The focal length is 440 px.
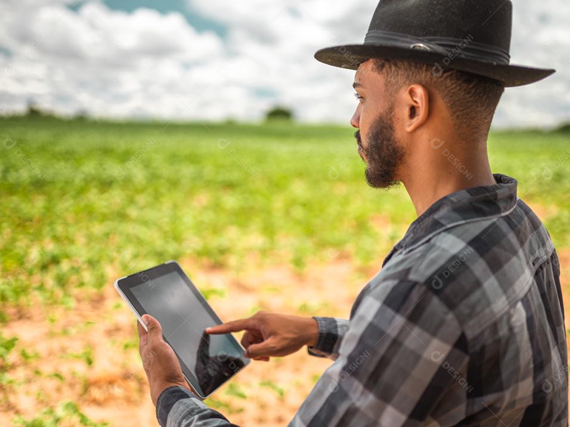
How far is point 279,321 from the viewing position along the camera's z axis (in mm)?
2007

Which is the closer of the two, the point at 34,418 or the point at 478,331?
the point at 478,331

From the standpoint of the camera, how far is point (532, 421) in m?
1.31

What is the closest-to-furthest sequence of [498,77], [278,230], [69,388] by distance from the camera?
[498,77], [69,388], [278,230]

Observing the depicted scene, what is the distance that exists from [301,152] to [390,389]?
22.5m

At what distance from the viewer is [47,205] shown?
26.0 ft

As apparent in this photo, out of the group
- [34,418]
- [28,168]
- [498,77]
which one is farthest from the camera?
[28,168]

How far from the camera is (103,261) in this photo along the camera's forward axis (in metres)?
5.65

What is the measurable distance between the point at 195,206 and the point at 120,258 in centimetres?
359

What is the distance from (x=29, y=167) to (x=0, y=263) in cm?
719

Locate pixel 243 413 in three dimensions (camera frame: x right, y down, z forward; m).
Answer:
(-0.31, 1.52, 3.33)

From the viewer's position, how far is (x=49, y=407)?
10.1ft

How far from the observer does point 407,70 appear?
142 cm

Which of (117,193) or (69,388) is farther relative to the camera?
(117,193)

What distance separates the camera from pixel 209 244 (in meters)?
6.64

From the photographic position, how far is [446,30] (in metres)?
1.38

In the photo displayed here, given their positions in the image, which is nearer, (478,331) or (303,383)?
(478,331)

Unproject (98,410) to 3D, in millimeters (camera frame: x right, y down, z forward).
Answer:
(-1360, 1439, 3214)

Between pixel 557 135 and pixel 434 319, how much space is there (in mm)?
65505

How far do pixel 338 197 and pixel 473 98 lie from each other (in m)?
9.45

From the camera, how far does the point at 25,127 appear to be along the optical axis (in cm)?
3291

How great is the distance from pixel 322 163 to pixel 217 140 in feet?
43.5

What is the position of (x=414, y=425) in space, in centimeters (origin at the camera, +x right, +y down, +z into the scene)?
(33, 54, 110)
